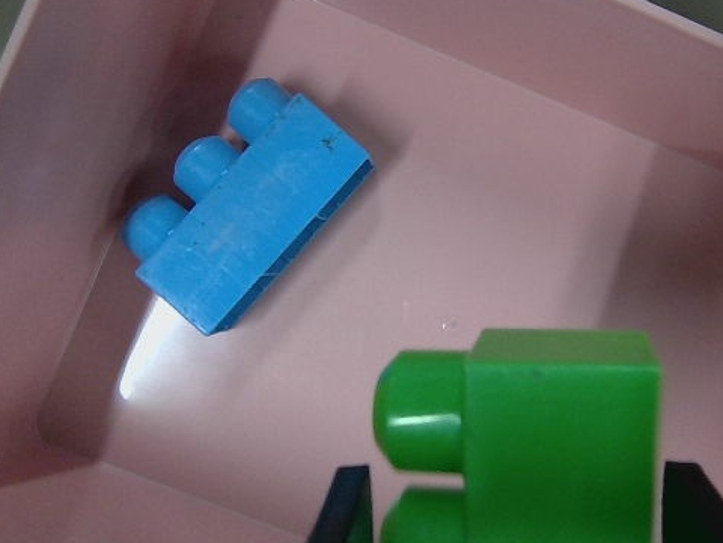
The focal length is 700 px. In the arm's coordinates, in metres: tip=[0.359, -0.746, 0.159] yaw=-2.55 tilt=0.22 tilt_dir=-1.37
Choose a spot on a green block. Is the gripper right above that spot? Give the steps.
Green block: pixel (543, 417)
Where the gripper would land: (515, 496)
Gap right in the image ≈ 0.003 m
Gap up in the image ≈ 0.021 m
Image right, in the arm's axes = (cos(yaw), sin(yaw)) = (cos(-2.55), sin(-2.55)) = (-0.830, -0.558)
Image up, in the arm's axes = (-sin(yaw), cos(yaw)) = (0.558, -0.830)
Move = gap right × image right + gap up × image up = 0.003 × (-0.830, -0.558) + 0.021 × (0.558, -0.830) = (0.009, -0.019) m
Target = tip + move = (0.359, -0.746) + (0.009, -0.019) = (0.368, -0.765) m
Length of the move = √(0.009² + (-0.019)²) = 0.021 m
Lined up (within 0.02 m)? 0.021 ≥ 0.02, so no
